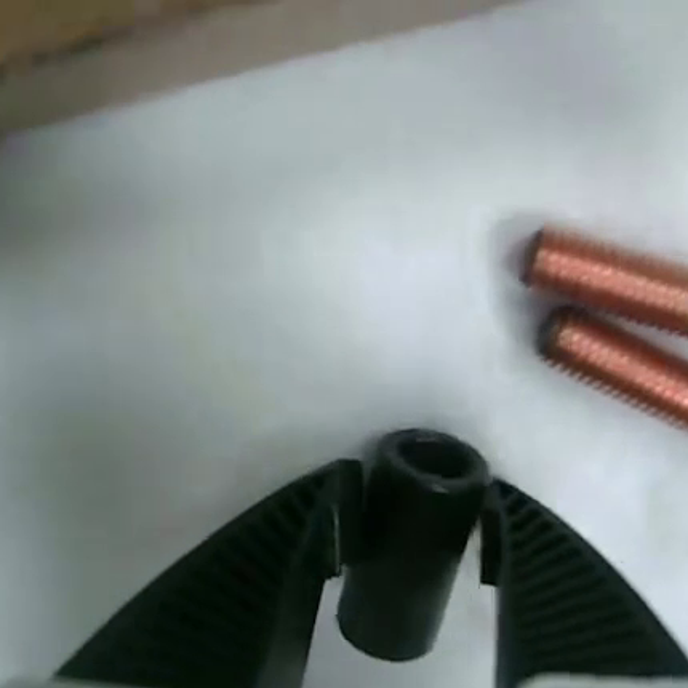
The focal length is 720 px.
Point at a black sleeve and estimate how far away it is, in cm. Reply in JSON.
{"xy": [410, 560], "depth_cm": 11.3}
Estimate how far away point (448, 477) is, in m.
0.114
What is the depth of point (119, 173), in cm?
10.3
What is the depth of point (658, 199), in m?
0.099
